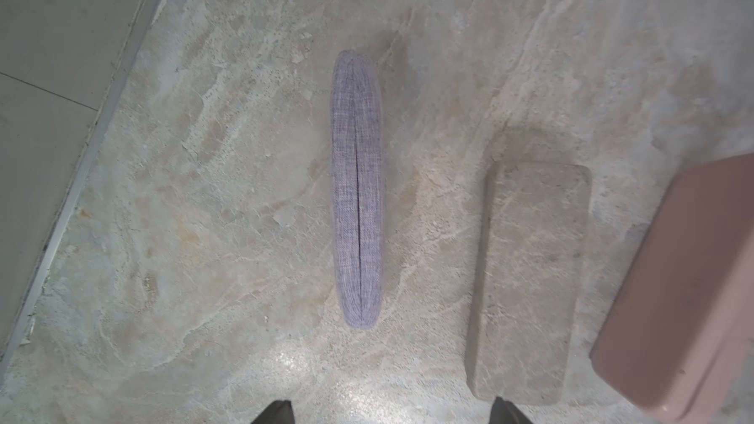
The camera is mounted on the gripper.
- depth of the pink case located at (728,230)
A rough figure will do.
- 6 inches
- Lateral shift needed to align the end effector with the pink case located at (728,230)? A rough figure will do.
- 8 inches to the right
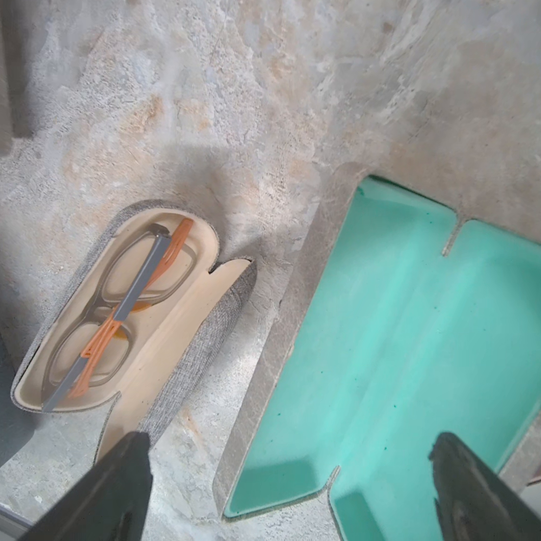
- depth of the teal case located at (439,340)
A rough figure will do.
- 7 inches
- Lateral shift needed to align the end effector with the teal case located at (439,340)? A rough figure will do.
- 3 inches to the right
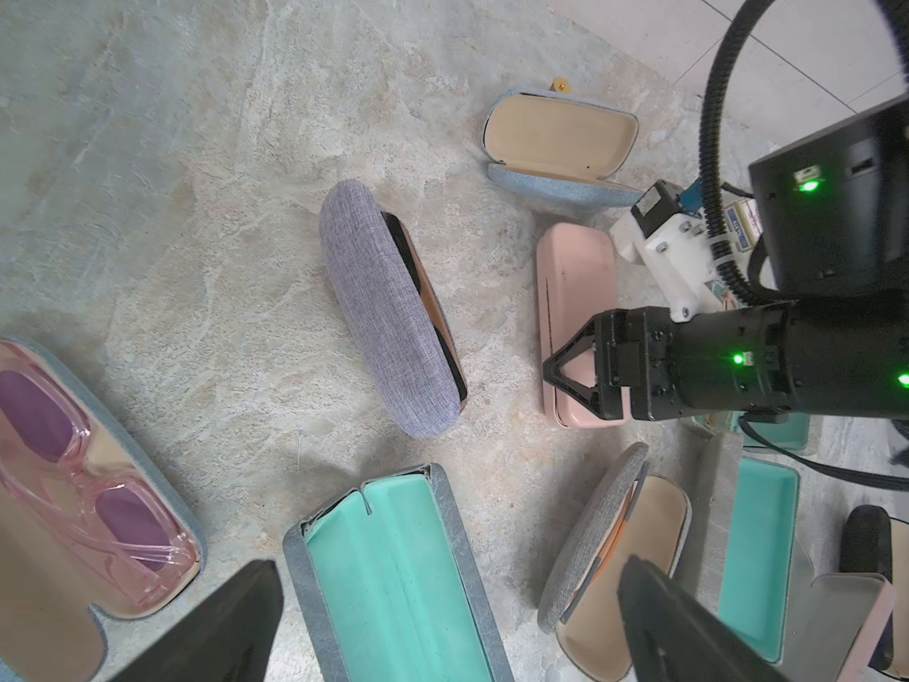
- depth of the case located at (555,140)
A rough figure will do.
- 14 inches
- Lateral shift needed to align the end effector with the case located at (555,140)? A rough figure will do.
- 4 inches to the right
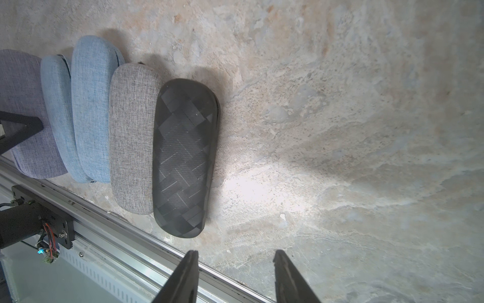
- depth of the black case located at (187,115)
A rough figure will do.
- 6 inches
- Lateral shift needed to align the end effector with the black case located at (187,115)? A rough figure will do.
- 2 inches to the left
